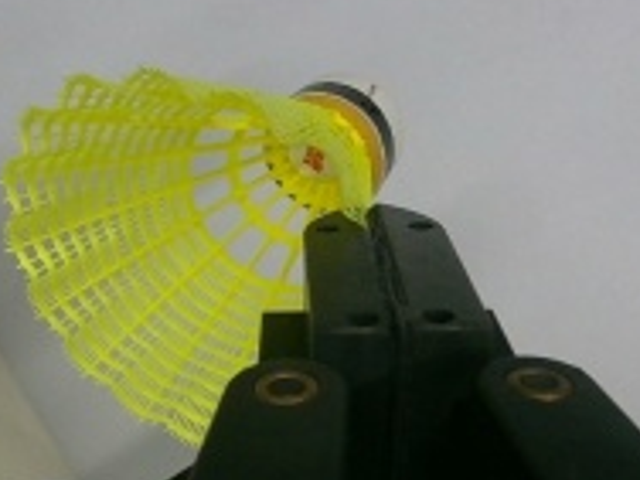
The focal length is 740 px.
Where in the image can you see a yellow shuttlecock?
(175, 240)

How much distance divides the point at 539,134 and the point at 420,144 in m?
0.044

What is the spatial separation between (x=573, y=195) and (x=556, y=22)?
6.4cm

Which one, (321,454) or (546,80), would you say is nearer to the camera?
(321,454)

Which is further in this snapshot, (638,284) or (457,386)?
(638,284)

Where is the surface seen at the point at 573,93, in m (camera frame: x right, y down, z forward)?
(0.092, -0.052, 0.272)

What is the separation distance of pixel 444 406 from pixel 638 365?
0.656 feet

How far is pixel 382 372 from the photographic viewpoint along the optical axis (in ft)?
0.284

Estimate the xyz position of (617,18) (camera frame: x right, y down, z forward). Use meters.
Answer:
(0.110, -0.081, 0.279)

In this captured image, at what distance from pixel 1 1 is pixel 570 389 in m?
0.234

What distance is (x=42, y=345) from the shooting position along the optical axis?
23.1 centimetres

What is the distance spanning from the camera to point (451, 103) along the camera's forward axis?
0.867 ft

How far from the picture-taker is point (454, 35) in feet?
0.882

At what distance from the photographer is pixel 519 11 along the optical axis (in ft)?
0.899

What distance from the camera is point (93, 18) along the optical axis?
25.1cm

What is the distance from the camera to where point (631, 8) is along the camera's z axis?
281 mm

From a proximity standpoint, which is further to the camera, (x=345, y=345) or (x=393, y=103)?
(x=393, y=103)

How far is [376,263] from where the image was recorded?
0.107m
